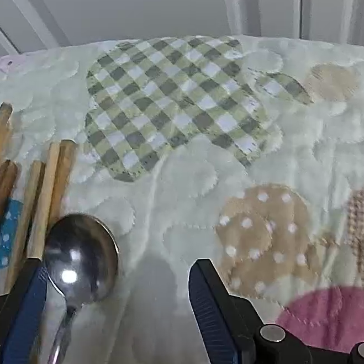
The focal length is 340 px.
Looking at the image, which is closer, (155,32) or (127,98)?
(127,98)

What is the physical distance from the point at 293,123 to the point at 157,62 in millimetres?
89

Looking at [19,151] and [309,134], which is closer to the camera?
[309,134]

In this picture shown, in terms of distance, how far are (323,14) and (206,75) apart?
0.328 m

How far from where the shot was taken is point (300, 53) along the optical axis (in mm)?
181

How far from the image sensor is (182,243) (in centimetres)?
15.1

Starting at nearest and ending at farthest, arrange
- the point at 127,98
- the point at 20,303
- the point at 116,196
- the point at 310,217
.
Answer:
the point at 20,303 → the point at 310,217 → the point at 116,196 → the point at 127,98

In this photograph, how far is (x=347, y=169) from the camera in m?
0.149

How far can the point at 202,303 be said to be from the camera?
0.345ft

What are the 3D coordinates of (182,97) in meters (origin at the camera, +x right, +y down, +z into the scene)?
(0.001, -0.046, 0.183)

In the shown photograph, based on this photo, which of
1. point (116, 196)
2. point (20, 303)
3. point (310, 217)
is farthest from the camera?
point (116, 196)

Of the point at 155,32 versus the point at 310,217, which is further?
the point at 155,32

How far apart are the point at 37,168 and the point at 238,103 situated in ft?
0.382

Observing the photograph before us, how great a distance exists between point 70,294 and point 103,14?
0.411m

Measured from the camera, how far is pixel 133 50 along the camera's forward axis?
0.206 metres

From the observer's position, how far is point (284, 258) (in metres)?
0.139

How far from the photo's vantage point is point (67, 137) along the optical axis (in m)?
0.188

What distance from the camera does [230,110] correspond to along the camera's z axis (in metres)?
0.173

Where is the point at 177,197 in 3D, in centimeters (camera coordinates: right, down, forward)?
(-0.2, 0.7, 16.1)

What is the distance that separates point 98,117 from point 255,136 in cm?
8.9

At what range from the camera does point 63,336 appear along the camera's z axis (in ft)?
0.458

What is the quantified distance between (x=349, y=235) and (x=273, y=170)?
47 millimetres

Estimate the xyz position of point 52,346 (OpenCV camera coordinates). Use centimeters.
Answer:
(-5.8, 7.8, 13.8)
